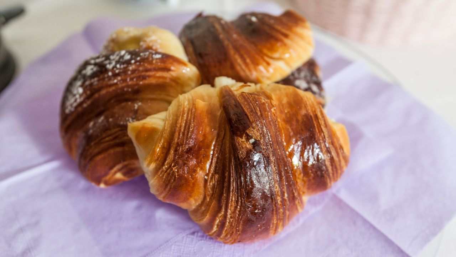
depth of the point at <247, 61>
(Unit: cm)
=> 34.9 cm.
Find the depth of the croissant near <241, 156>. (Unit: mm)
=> 301 mm.
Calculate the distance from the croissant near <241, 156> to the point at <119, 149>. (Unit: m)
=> 0.088 m.
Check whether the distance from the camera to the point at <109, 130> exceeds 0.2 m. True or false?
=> True.
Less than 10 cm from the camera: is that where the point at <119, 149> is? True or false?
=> False.
